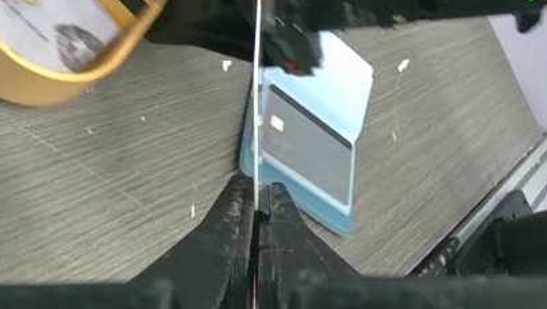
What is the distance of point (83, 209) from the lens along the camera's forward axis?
0.912ft

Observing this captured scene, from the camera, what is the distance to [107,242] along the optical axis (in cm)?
28.3

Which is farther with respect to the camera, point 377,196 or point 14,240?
point 377,196

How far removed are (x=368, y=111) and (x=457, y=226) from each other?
14.8cm

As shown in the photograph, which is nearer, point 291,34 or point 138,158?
point 291,34

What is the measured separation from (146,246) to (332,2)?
0.152m

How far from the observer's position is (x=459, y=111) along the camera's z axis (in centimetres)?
60.9

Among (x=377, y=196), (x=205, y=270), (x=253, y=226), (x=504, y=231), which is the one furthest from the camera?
(x=504, y=231)

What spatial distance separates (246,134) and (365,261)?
133 millimetres

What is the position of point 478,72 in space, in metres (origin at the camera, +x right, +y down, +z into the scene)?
(0.239, -0.096, 0.678)

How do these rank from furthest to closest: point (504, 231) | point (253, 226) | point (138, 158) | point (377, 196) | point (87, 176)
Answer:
point (504, 231)
point (377, 196)
point (138, 158)
point (87, 176)
point (253, 226)

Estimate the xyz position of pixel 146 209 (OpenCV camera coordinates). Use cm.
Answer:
(-6.6, 2.8, 30.3)

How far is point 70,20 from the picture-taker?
0.283m

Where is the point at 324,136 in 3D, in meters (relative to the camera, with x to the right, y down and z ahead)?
(0.036, -0.013, 0.411)

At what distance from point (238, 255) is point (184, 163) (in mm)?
243

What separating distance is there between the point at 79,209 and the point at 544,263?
401 mm

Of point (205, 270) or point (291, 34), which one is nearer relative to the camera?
point (205, 270)

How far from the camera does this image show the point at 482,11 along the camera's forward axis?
9.81 inches

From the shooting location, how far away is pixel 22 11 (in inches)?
10.51

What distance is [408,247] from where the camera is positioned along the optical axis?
1.524 feet

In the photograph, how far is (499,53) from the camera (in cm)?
74.6

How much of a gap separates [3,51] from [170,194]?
121 mm

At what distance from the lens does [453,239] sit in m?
0.516
